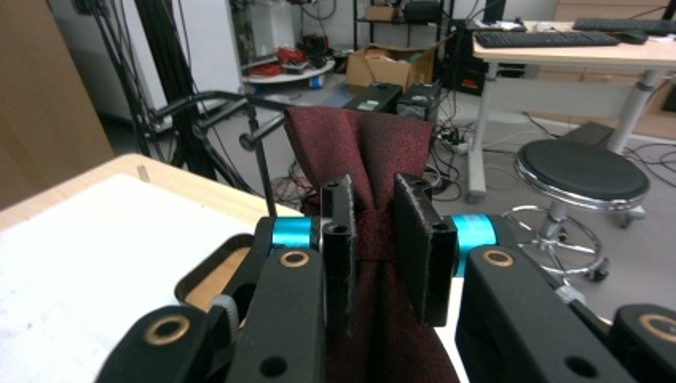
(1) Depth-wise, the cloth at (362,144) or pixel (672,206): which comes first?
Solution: the cloth at (362,144)
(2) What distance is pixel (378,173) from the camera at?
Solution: 0.12m
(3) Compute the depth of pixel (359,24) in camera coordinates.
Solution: 3.06m
